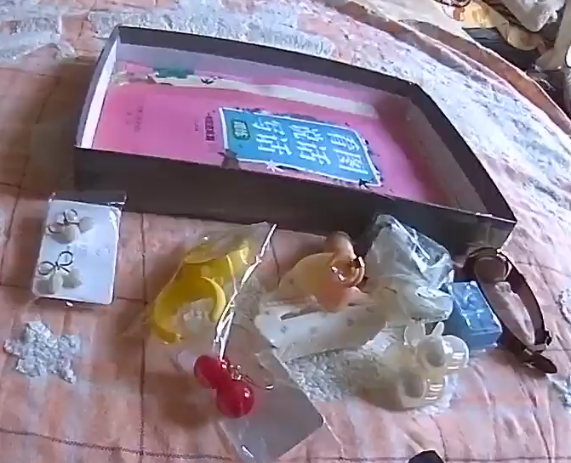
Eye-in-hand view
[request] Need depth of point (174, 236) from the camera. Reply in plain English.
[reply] The distance between the lens and point (174, 236) is 292 mm.
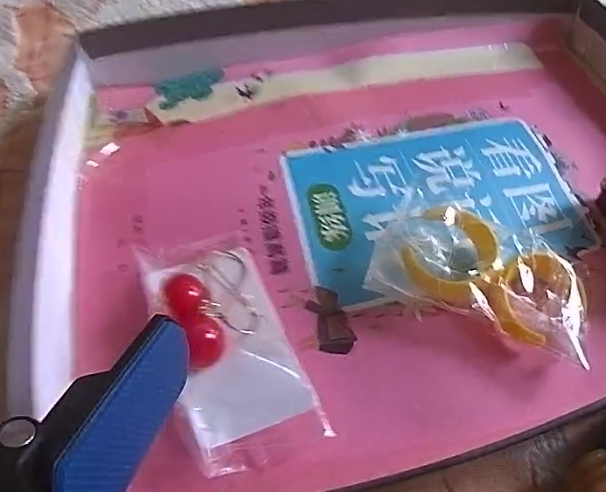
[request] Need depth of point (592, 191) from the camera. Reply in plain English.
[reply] The distance between the lens and point (592, 191) is 219 mm.
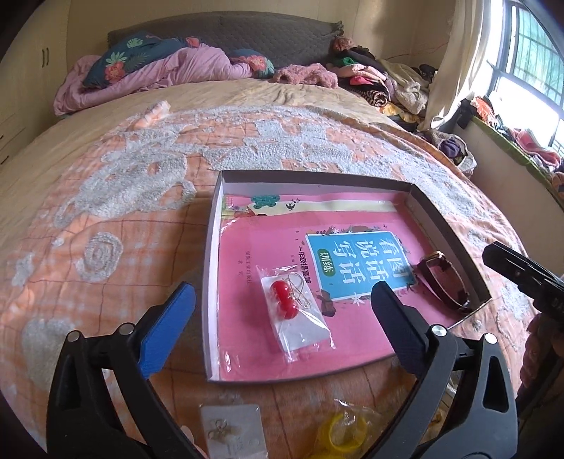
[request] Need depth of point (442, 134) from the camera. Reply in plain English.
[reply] The distance between the lens and point (442, 134) is 1177 mm.
